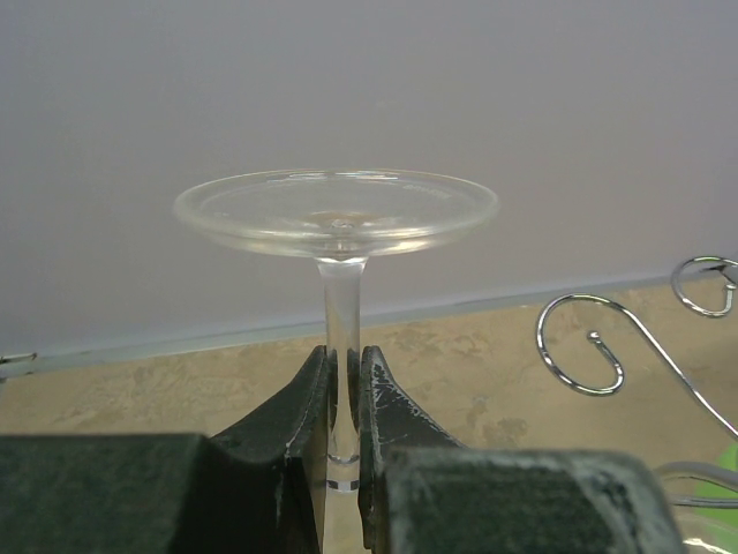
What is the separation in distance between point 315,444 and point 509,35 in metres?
0.47

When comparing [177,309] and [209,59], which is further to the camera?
[177,309]

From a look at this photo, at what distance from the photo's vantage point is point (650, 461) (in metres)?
0.53

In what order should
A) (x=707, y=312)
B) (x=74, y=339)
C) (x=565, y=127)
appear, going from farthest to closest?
(x=707, y=312)
(x=74, y=339)
(x=565, y=127)

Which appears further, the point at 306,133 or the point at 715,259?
the point at 715,259

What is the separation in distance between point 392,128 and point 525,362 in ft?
1.18

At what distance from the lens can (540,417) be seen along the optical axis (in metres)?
0.56

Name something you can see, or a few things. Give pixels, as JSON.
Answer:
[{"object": "wine glass", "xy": [334, 214]}]

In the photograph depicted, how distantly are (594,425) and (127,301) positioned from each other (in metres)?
0.60

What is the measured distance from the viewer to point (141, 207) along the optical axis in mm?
467

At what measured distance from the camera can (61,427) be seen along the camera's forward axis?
19.40 inches

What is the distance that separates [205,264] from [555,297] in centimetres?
53.0

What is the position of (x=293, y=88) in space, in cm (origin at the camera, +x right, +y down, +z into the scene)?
(-7.7, -18.2, 42.2)

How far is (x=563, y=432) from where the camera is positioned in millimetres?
543

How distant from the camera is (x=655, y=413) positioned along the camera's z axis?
1.880 ft

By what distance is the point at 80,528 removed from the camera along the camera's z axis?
0.097ft

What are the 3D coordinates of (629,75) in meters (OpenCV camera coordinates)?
(0.287, -0.231, 0.500)

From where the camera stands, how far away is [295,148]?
464 millimetres
